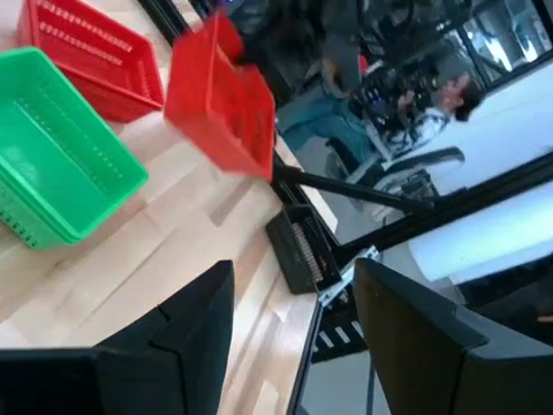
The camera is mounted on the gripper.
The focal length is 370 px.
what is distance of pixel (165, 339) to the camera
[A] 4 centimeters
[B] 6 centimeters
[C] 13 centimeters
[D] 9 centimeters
[B]
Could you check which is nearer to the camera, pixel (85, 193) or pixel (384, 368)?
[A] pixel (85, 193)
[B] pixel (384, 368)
[B]
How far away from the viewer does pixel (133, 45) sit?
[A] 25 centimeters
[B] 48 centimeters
[B]
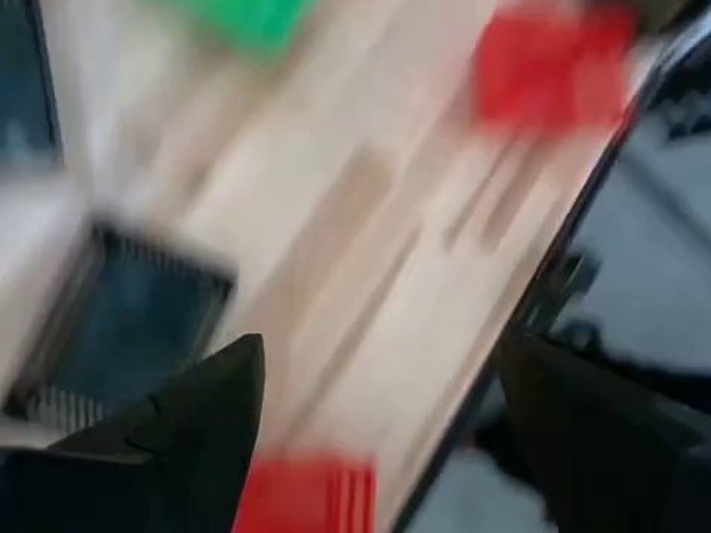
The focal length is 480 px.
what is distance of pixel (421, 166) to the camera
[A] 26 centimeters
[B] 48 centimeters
[B]
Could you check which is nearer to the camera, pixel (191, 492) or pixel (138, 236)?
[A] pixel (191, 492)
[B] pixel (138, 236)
[A]
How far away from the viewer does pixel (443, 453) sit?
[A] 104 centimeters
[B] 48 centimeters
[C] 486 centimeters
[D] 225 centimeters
[B]
